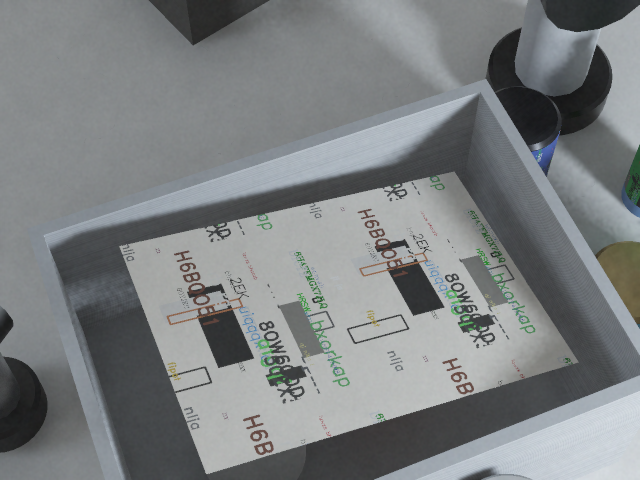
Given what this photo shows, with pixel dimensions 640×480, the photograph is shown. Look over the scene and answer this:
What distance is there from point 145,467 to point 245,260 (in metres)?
0.212

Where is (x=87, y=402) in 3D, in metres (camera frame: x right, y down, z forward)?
(-0.166, 0.116, 0.805)

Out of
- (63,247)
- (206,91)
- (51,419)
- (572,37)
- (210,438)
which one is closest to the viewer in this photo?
(210,438)

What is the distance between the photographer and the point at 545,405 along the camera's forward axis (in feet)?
3.217

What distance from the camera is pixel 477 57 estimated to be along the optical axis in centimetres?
119.0

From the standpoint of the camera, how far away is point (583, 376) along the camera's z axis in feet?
3.081

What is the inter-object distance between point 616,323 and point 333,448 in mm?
268

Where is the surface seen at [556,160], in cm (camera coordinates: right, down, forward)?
(23.6, -7.9, 112.0)

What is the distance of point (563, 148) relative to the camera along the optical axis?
44.39 inches

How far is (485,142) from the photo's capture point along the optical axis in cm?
97.7

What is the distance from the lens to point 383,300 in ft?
2.853

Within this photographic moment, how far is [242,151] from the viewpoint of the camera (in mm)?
1128

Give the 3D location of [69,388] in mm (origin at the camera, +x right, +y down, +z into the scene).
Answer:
(-222, 131, 995)

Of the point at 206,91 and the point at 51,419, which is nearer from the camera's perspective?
the point at 51,419

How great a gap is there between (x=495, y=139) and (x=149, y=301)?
0.325 m

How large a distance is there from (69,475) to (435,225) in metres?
0.374

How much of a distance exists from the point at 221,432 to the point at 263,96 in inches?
18.89

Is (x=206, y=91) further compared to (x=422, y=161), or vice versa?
(x=206, y=91)

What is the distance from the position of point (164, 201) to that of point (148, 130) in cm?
25.7

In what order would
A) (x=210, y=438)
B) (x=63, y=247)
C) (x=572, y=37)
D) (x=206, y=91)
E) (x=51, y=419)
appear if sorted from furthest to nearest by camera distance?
(x=206, y=91) → (x=572, y=37) → (x=51, y=419) → (x=63, y=247) → (x=210, y=438)

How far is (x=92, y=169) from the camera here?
1.118 m

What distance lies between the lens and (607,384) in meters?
0.896

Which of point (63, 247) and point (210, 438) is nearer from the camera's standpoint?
point (210, 438)
